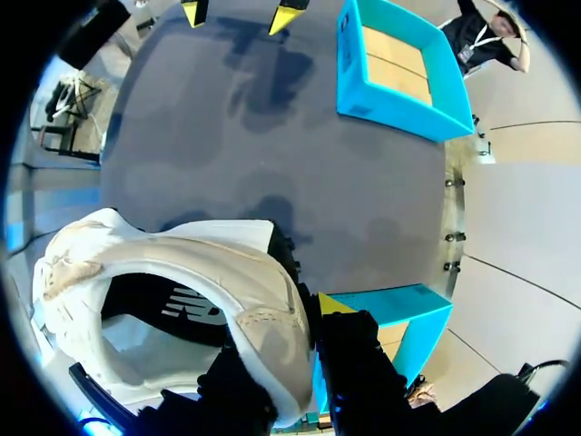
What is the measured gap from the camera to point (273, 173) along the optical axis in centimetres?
36.4

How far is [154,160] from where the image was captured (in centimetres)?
31.8

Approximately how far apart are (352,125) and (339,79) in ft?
0.388

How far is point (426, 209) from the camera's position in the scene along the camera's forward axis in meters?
0.426

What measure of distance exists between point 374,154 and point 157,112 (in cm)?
52.5

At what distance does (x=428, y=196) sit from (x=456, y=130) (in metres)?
0.193

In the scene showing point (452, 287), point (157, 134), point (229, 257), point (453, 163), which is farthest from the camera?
point (452, 287)

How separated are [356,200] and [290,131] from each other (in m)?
0.199

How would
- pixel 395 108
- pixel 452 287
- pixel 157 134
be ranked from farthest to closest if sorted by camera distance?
pixel 452 287, pixel 157 134, pixel 395 108

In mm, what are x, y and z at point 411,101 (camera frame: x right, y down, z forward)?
(184, -207, 238)

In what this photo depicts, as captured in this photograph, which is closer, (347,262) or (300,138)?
(300,138)

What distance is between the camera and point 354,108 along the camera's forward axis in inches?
12.60

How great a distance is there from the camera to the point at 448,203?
1.324 metres

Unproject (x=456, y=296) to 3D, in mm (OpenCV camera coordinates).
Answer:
(1515, 726, 1346)

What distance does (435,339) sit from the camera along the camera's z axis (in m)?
0.349

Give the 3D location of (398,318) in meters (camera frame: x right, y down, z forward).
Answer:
(0.189, 0.188, 0.311)

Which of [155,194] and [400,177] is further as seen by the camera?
[400,177]

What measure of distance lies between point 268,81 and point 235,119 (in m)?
0.114

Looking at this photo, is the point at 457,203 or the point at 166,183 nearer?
the point at 166,183

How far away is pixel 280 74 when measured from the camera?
0.328m

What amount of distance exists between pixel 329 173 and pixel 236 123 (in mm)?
222

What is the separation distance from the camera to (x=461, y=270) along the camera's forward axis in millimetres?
1319

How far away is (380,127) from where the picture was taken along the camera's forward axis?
37.6 cm
